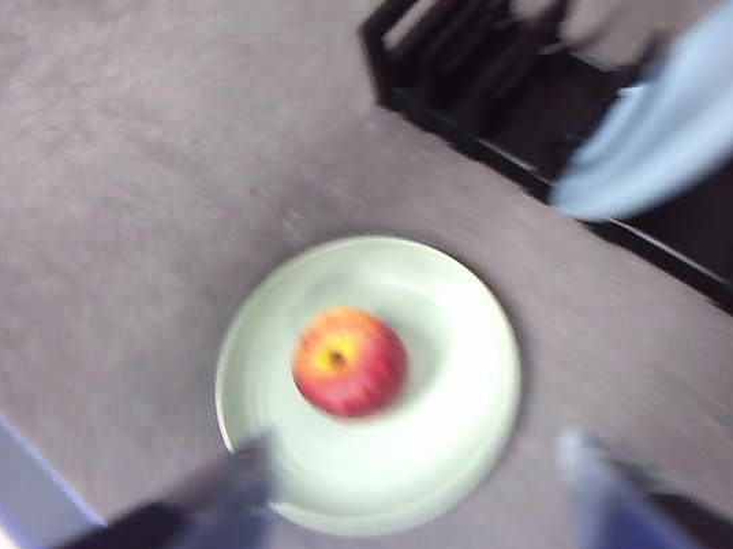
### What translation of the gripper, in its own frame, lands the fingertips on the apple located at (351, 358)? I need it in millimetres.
left 43; down 77; forward 217

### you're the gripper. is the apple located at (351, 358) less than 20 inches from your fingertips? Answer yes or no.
Yes

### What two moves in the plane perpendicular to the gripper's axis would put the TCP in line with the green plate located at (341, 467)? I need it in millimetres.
left 54; down 164

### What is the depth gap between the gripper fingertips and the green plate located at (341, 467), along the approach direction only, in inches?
9.2

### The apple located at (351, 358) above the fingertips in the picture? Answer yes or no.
Yes

